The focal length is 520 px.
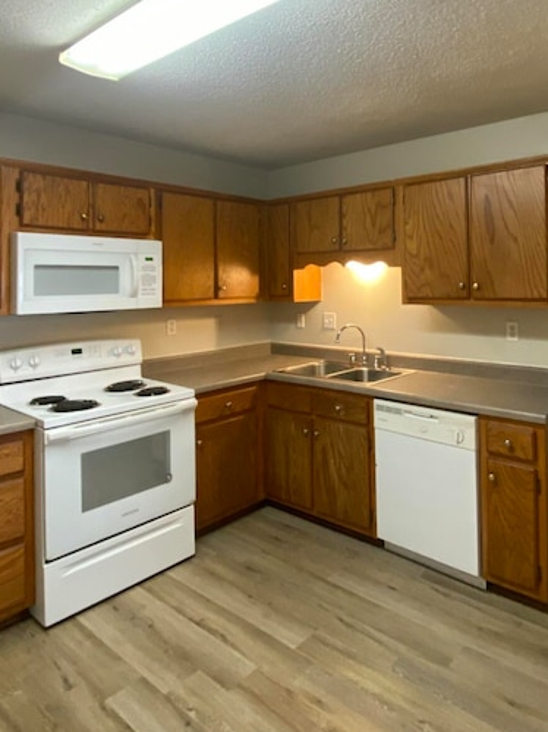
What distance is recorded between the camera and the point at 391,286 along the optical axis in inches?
136

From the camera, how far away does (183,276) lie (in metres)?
3.40

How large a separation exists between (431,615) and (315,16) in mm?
2538

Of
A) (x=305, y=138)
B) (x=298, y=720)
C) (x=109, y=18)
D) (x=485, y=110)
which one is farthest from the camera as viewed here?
(x=305, y=138)

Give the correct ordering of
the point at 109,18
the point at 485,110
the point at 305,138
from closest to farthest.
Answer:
the point at 109,18 < the point at 485,110 < the point at 305,138

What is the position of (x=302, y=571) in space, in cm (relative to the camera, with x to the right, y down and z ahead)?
(18, 102, 297)

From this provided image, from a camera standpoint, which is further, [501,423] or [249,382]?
[249,382]

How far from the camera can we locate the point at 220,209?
139 inches

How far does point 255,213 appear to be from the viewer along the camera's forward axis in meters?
3.77

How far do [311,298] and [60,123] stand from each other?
6.35 ft

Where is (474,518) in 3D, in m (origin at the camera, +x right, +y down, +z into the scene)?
(0.98, 0.71, 2.58)

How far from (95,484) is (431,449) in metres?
1.65

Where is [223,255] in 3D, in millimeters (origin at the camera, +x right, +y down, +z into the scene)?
(-330, -781, 3599)

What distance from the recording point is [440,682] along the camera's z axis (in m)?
2.16

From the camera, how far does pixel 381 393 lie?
2.88 meters

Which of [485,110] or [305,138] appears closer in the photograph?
[485,110]

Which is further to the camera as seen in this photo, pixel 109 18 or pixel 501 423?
pixel 501 423

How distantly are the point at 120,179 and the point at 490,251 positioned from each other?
2104 millimetres

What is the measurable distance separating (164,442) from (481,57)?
2.45 meters

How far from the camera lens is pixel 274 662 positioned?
2360mm

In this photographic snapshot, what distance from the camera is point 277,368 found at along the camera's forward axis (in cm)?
370

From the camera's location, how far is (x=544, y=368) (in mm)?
2752

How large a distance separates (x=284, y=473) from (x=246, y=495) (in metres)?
0.28
